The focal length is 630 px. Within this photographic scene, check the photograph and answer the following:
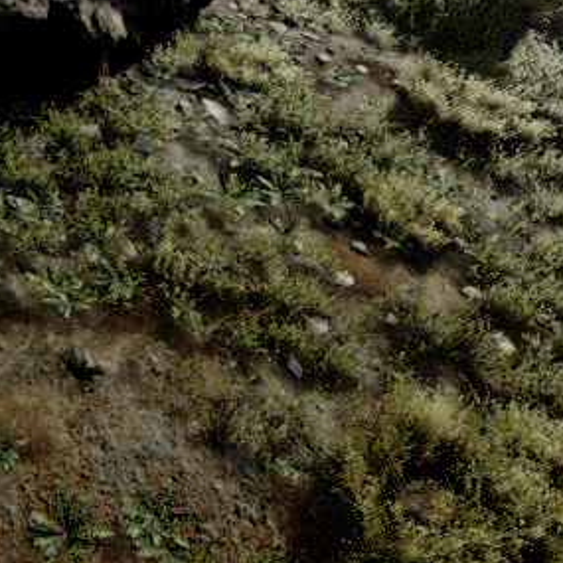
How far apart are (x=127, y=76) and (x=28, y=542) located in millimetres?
3277

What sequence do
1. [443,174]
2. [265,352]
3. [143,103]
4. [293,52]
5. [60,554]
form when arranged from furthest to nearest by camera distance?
[293,52] → [443,174] → [143,103] → [265,352] → [60,554]

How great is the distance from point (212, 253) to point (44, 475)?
152 cm

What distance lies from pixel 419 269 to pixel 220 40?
247 centimetres

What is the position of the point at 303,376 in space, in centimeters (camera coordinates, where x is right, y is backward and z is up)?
(7, -314, -44)

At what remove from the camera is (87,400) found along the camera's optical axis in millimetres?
2643

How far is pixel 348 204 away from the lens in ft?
13.4

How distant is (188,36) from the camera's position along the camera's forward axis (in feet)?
16.7

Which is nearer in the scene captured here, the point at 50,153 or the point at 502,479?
the point at 502,479

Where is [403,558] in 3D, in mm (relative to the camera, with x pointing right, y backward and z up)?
(405, -2553, -986)

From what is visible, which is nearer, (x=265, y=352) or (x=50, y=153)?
(x=265, y=352)

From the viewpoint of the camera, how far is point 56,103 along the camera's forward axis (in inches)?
152

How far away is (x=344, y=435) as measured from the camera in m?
2.80

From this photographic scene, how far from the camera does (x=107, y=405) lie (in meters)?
2.66

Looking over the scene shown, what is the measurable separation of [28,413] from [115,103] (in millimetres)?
2406

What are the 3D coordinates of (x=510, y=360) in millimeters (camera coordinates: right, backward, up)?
(1139, -3703, -387)

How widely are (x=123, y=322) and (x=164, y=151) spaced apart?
1180mm

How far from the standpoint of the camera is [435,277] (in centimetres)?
370

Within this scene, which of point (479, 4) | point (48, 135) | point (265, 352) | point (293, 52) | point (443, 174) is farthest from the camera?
point (479, 4)

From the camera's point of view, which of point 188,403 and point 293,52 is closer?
point 188,403

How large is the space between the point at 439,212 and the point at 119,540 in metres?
2.87

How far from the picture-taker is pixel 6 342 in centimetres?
267

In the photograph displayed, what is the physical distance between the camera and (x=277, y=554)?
254 centimetres
